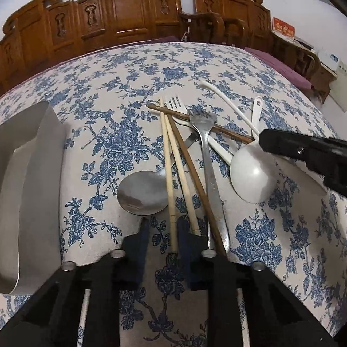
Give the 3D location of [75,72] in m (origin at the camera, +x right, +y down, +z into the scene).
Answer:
(-0.238, -0.258, 0.302)

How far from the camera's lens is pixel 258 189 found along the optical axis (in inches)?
5.39

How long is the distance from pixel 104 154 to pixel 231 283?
163 millimetres

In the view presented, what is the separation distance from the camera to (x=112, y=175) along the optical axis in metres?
0.15

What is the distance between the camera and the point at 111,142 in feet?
0.57

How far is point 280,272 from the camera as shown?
10.5 cm

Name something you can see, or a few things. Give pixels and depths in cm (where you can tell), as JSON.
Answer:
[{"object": "tray", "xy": [14, 187]}, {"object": "pale chopstick", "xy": [170, 171], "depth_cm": 14.9}]

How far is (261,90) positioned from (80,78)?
380 mm

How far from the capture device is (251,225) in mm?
130

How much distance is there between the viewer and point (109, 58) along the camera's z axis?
0.34 metres

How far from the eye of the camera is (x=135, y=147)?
170 millimetres

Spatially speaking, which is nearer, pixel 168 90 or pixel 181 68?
pixel 168 90

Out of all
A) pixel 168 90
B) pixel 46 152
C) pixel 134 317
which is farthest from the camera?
pixel 168 90

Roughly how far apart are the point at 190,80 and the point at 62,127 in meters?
0.22

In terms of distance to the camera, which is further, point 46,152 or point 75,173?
point 75,173

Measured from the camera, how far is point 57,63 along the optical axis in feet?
2.35

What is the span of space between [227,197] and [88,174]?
13.7 cm

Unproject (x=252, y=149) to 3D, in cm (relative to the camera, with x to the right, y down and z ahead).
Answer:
(7.8, -2.4, 14.8)
